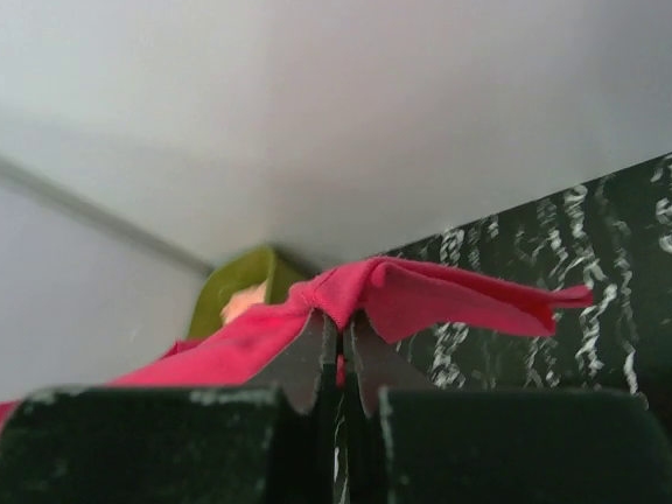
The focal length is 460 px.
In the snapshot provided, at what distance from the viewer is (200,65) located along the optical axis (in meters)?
0.580

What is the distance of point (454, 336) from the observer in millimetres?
715

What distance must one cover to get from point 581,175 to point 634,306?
0.212 m

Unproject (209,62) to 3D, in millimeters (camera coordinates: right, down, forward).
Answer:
(-160, -239, 575)

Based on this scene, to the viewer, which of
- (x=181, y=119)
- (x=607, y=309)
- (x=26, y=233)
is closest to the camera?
(x=607, y=309)

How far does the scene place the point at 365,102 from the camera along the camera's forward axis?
0.595m

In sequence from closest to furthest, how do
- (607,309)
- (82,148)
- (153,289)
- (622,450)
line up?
(622,450), (607,309), (82,148), (153,289)

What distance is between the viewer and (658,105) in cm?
53.9

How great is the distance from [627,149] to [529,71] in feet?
0.667

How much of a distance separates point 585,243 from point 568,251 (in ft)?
0.079

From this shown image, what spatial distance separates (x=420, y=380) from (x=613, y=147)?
0.657 meters

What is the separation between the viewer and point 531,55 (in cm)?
50.3

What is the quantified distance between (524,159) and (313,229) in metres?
0.403

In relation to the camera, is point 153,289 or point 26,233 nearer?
point 26,233

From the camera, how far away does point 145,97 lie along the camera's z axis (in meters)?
0.642

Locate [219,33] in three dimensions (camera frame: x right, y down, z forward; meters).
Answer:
(-0.137, -0.258, 0.536)

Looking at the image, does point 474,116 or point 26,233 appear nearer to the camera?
point 474,116

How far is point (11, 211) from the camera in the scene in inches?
32.43

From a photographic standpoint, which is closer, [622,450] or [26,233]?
[622,450]

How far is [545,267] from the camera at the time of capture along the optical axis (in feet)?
2.149

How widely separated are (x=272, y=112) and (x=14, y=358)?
60.5 centimetres

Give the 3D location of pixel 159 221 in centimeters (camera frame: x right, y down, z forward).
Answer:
(-35.8, -6.3, 93.1)

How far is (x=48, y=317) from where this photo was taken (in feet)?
2.712
